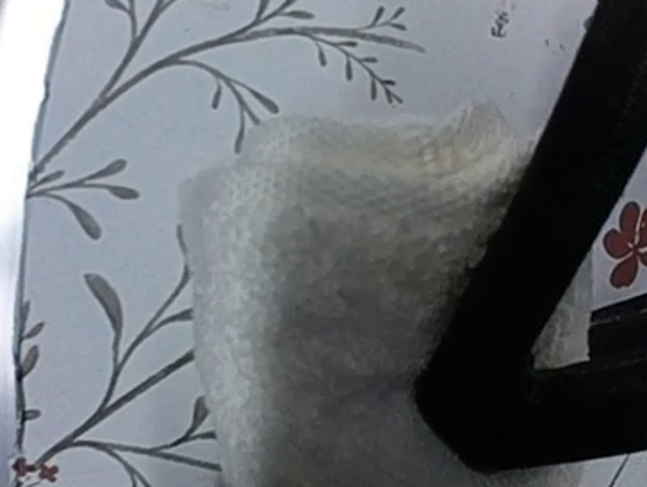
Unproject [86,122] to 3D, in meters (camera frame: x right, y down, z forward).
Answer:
(-0.040, -0.020, 0.096)

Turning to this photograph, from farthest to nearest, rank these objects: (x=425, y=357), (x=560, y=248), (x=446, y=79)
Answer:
(x=446, y=79) → (x=425, y=357) → (x=560, y=248)

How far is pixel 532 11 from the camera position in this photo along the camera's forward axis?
0.355 feet

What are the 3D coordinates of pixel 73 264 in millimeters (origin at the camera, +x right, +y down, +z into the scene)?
(-43, 4, 98)

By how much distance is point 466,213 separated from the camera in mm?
83

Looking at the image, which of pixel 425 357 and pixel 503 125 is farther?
pixel 503 125

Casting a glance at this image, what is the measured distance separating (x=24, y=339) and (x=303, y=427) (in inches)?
2.03

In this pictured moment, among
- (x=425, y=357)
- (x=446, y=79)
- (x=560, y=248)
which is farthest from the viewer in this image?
(x=446, y=79)

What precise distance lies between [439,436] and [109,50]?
7.9 cm

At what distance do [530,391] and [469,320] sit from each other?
11 mm

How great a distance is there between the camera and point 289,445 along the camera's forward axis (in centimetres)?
8.9

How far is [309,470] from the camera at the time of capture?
8.8 centimetres

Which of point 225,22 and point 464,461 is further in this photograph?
point 225,22

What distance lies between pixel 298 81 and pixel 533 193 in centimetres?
5.4

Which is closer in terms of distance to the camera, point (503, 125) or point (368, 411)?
point (368, 411)

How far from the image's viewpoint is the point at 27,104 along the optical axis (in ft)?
0.307

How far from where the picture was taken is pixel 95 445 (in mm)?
102

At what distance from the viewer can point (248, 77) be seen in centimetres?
10.0

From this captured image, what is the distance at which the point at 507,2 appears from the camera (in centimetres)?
10.7

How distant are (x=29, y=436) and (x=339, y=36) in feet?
0.300

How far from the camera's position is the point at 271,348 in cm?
8.8

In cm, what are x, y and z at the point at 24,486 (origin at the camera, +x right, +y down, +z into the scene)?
(-5.7, 4.6, 10.0)

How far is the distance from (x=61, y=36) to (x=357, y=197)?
57 mm
